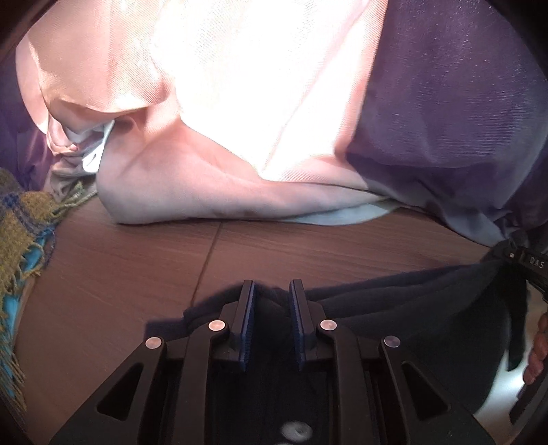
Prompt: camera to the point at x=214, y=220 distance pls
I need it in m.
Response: 0.235 meters

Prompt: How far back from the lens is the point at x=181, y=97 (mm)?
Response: 157 millimeters

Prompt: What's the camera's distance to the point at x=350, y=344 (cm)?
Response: 6.5 centimeters

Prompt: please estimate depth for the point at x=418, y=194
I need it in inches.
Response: 9.3 inches

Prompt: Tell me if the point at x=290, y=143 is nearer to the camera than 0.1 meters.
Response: nope

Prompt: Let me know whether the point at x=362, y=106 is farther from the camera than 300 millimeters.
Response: nope

